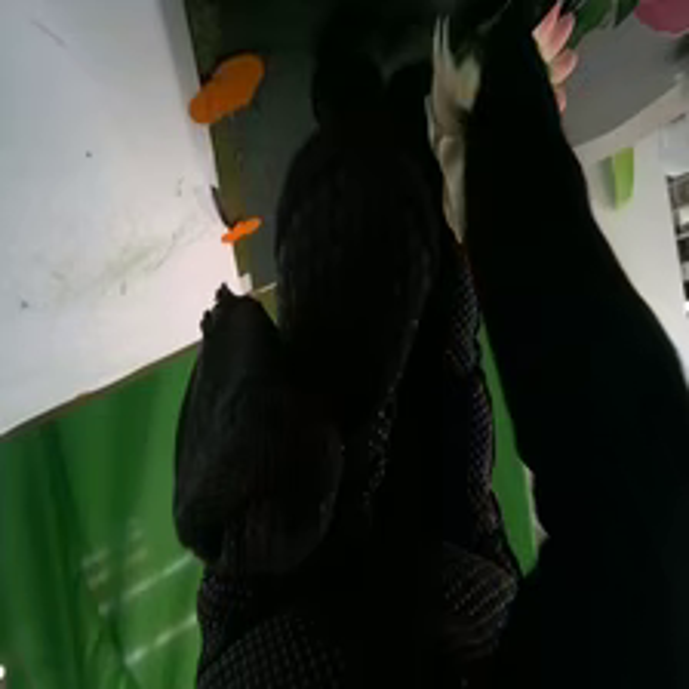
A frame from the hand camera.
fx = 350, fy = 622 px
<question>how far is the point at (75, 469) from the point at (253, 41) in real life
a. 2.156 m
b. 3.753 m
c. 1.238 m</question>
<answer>c</answer>
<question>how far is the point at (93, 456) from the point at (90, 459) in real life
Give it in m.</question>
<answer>0.009 m</answer>
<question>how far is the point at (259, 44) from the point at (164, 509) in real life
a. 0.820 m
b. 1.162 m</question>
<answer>b</answer>
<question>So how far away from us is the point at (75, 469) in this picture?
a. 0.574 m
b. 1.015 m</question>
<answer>b</answer>
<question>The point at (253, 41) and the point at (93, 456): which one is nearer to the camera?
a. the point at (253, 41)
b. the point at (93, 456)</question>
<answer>a</answer>
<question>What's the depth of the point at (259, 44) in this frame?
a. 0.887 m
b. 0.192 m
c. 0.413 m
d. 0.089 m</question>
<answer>d</answer>
